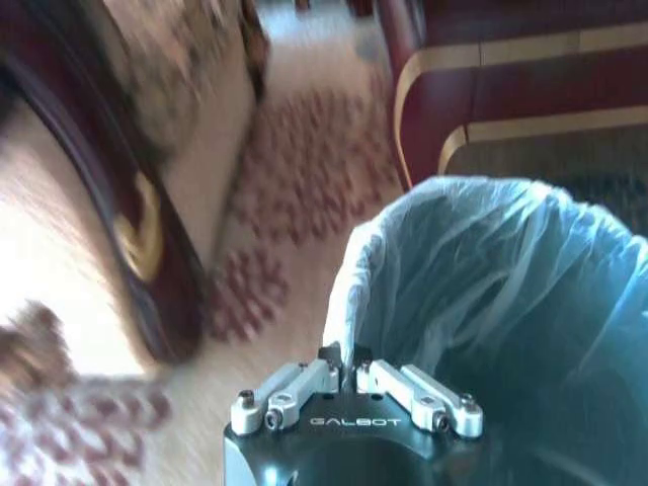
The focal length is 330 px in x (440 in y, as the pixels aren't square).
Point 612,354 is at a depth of 0.28 m.
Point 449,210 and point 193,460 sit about 0.58 m from each other.
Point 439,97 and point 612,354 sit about 0.36 m from each other.
